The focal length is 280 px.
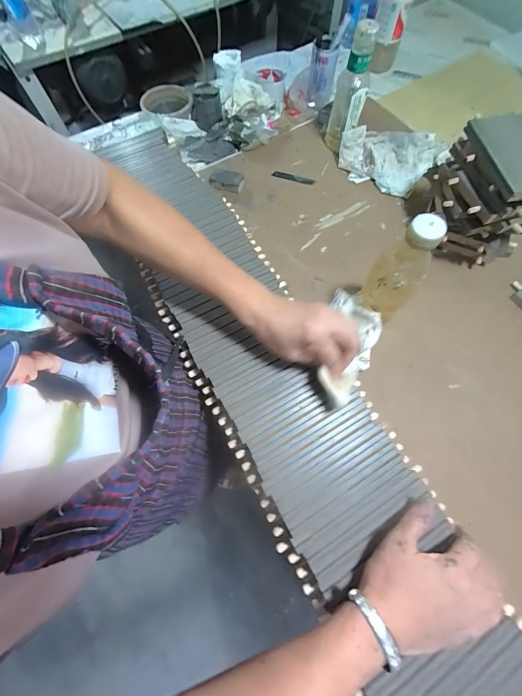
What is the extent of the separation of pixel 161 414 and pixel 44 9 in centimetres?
146.1

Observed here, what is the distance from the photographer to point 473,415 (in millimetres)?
471

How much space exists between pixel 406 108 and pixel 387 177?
14.16 inches

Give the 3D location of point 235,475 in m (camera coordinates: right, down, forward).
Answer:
(-0.105, 0.533, 1.162)

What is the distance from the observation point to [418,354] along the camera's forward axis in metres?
0.475

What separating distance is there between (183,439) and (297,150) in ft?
2.263

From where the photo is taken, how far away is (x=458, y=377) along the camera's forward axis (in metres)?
0.463

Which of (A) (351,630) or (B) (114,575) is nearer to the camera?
(A) (351,630)

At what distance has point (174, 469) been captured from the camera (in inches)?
13.44

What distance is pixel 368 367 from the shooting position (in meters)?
0.478

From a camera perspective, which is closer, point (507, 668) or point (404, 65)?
point (507, 668)

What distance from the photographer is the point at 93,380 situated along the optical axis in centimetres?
20.6

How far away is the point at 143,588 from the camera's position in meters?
1.086

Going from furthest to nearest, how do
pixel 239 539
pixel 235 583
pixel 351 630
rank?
1. pixel 239 539
2. pixel 235 583
3. pixel 351 630

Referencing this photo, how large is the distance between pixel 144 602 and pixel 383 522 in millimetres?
1219

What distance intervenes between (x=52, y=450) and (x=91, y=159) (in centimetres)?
25.2

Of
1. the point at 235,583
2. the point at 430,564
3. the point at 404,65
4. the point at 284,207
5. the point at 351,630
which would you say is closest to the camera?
the point at 351,630

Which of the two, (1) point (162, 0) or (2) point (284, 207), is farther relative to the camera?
(1) point (162, 0)

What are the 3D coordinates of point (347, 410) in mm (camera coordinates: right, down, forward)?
(105, 76, 338)

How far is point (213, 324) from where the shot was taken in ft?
1.244

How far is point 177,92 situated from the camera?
2.302ft

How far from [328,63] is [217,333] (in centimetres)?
73.7

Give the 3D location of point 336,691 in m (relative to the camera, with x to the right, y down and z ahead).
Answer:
(0.054, 0.248, 0.200)
